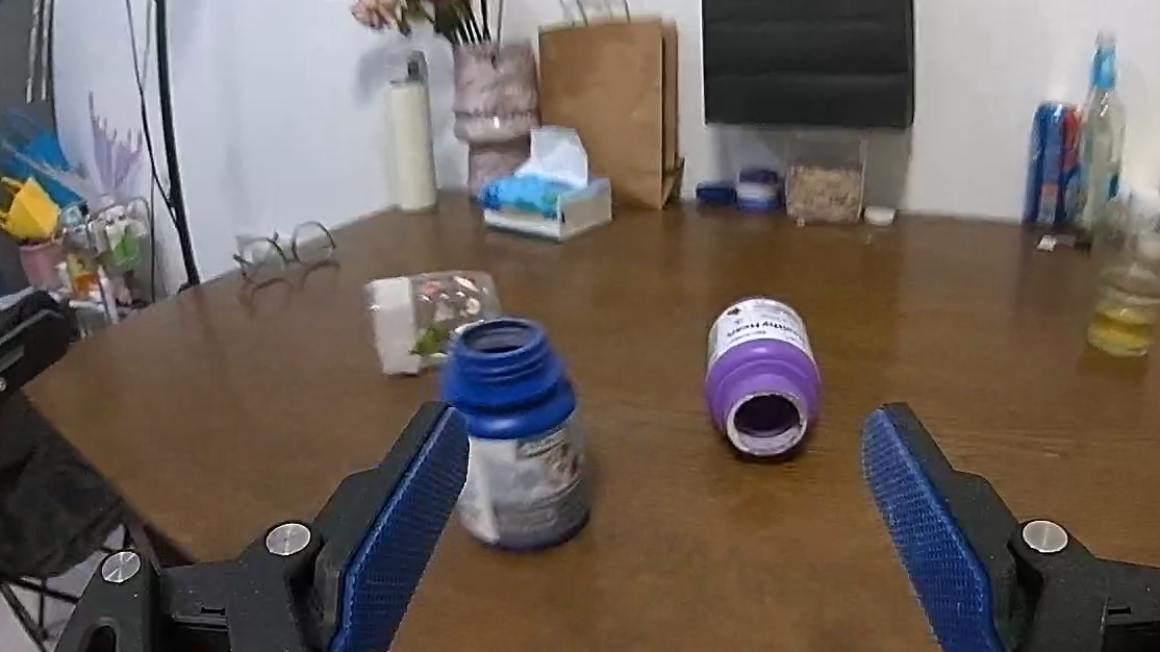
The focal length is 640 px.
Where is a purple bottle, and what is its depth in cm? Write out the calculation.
Location: (764, 378)
Opposite edges: (705, 375), (821, 383)
Apparent span = √((821 - 705)² + (383 - 375)²) = 116 px
True span ≈ 6.2 cm
Distance from the camera = focal length · true span / apparent span = 640 · 6.2 / 116 = 34.2 cm
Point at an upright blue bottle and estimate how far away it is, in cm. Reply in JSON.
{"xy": [520, 435], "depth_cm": 25.0}
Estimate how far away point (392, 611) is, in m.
0.072
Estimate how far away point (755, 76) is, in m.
0.764
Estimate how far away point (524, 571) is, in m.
0.257
